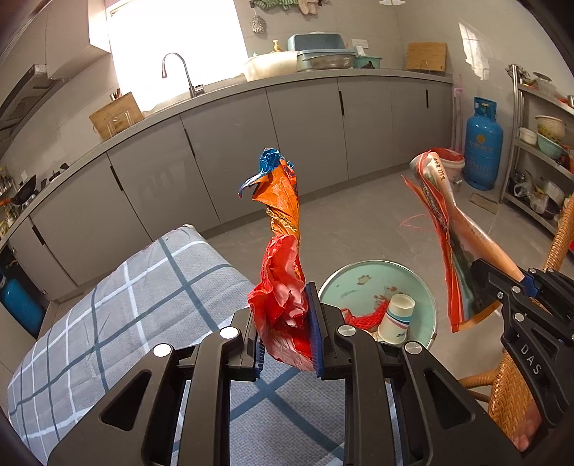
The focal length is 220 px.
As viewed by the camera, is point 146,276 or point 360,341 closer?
point 360,341

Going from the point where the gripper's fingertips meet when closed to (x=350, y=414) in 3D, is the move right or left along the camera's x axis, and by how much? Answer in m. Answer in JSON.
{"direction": "right", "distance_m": 0.019}

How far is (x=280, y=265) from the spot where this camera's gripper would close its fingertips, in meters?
0.024

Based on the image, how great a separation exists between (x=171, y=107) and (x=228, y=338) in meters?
1.067

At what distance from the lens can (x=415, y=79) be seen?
1043 millimetres

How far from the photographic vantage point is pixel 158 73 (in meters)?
1.020

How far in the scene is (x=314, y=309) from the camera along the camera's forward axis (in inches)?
3.77

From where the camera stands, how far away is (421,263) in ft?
2.723

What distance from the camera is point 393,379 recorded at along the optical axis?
0.061 meters

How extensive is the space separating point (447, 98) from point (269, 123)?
1.560m

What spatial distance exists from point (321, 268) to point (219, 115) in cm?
84.7

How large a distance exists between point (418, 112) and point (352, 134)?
2.080 ft

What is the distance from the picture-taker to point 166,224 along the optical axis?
3.621ft

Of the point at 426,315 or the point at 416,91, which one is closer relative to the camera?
the point at 426,315

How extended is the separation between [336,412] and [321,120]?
121.4 centimetres

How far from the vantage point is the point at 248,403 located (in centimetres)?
17.3

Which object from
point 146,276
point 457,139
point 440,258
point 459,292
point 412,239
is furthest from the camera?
point 457,139

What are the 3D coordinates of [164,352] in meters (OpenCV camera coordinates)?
(-0.042, 0.041, 0.062)

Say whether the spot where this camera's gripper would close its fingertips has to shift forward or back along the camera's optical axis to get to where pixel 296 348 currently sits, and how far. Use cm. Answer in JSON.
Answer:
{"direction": "back", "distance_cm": 3.2}

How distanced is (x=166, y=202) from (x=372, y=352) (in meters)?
1.189

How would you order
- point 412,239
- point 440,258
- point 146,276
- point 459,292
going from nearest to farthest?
point 459,292 → point 146,276 → point 440,258 → point 412,239

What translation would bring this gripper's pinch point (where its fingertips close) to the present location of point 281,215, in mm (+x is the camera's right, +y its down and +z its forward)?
(-1, -47, 11)

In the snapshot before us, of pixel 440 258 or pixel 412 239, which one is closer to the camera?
pixel 440 258

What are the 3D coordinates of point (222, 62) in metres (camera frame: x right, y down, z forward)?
(-0.428, -1.189, 1.142)

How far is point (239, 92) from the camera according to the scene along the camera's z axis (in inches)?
33.84

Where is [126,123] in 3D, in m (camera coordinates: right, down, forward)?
(-1.015, -0.722, 1.022)

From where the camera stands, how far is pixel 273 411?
16.3cm
